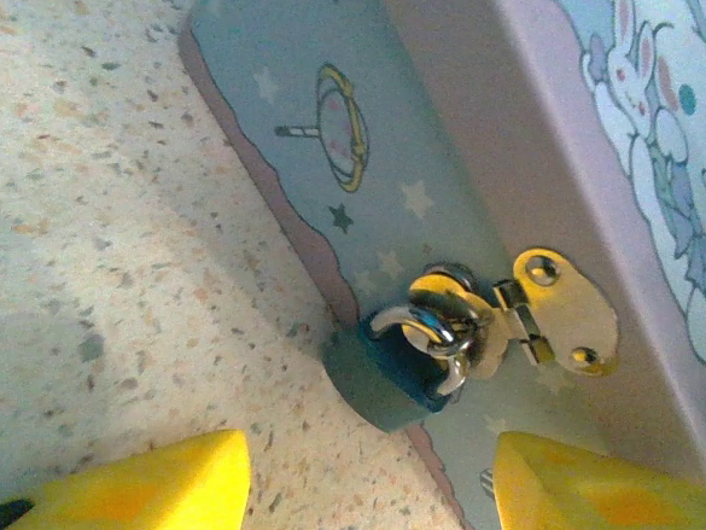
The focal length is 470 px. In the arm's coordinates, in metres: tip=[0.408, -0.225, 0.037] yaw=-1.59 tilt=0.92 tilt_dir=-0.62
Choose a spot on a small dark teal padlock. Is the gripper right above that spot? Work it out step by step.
Small dark teal padlock: pixel (386, 378)
Going straight down, the gripper lands at: (311, 445)
Gap right in the picture ≈ 0.004 m
Gap up in the picture ≈ 0.015 m
Picture right, in the arm's axes = (cos(yaw), sin(yaw)) = (cos(-1.59), sin(-1.59)) = (-0.019, -1.000)
Picture up, in the arm's axes = (-sin(yaw), cos(yaw)) = (1.000, -0.019)
Move = gap right × picture right + gap up × picture up = 0.004 × (-0.019, -1.000) + 0.015 × (1.000, -0.019) = (0.015, -0.004) m
Goal = tip + move = (0.408, -0.225) + (0.015, -0.004) = (0.423, -0.229) m
Length of the move = √(0.015² + (-0.004)²) = 0.016 m
Lined up (within 0.02 m)? 0.016 < 0.02, so yes
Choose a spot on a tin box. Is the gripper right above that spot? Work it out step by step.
Tin box: pixel (460, 139)
Going straight down, the gripper lands at: (311, 445)
Gap right in the picture ≈ -0.012 m (measured in the arm's xy plane; from this camera angle, the point appears right of the landing spot)
Gap up in the picture ≈ 0.048 m
Picture right, in the arm's axes = (cos(yaw), sin(yaw)) = (cos(-1.59), sin(-1.59)) = (-0.019, -1.000)
Picture up, in the arm's axes = (-sin(yaw), cos(yaw)) = (1.000, -0.019)
Move = gap right × picture right + gap up × picture up = -0.012 × (-0.019, -1.000) + 0.048 × (1.000, -0.019) = (0.048, 0.011) m
Goal = tip + move = (0.408, -0.225) + (0.048, 0.011) = (0.456, -0.214) m
Length of the move = √(0.048² + 0.011²) = 0.049 m
Lined up (within 0.02 m)? 0.049 ≥ 0.02, so no
